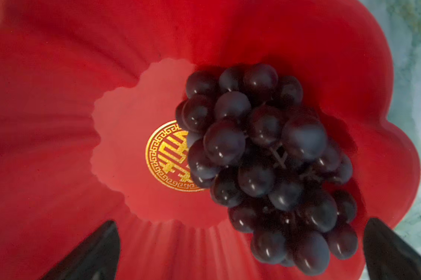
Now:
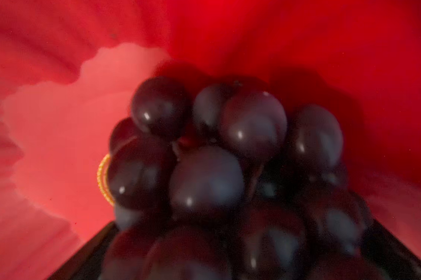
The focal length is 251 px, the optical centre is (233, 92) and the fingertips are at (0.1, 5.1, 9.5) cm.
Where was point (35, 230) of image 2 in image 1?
[102, 202]
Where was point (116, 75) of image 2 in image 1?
[160, 79]
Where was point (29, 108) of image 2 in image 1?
[108, 106]
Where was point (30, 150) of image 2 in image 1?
[105, 136]
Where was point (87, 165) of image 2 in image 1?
[139, 145]
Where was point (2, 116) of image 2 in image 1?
[92, 113]
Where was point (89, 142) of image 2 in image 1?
[141, 127]
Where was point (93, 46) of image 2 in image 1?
[147, 62]
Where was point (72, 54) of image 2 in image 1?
[136, 68]
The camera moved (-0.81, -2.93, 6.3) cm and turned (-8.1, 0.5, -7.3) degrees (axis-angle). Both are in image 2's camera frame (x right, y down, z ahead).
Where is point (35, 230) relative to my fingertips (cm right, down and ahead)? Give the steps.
Same point in image 1: (102, 202)
Lens distortion: small
With the camera's turn undone = (102, 202) rotated by (8.1, -0.5, 7.3) degrees = (95, 146)
Shift in y = 146 − 230 = -84 px
Pixels from centre = 146 − 92 = 54 px
Depth = (focal length × move down − pixels from centre × move ahead) ÷ shift = (251 × (-2.93) − 54 × 6.3) ÷ (-84) = (-735.43 − 340.2) ÷ (-84) = -1075.63 ÷ (-84) = 12.8 cm
Right of the camera ≈ -10.2 cm
Down from the camera ≈ 6.6 cm
Offset = (right, down, depth) − fingertips = (-10.2, 6.6, 12.8) − (0.1, 5.1, 9.5) = (-10.3, 1.5, 3.3) cm
Between the fingers? no
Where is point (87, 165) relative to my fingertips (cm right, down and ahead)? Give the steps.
Same point in image 1: (139, 145)
Lens distortion: small
With the camera's turn undone = (139, 145) rotated by (8.1, -0.5, 7.3) degrees = (134, 97)
Shift in y = 97 − 165 = -68 px
Pixels from centre = 97 − 92 = 5 px
Depth = (focal length × move down − pixels from centre × move ahead) ÷ shift = (251 × (-2.93) − 5 × 6.3) ÷ (-68) = (-735.43 − 31.5) ÷ (-68) = -766.93 ÷ (-68) = 11.3 cm
Right of the camera ≈ -6.6 cm
Down from the camera ≈ 3.1 cm
Offset = (right, down, depth) − fingertips = (-6.6, 3.1, 11.3) − (0.1, 5.1, 9.5) = (-6.7, -2.0, 1.8) cm
Between the fingers? no
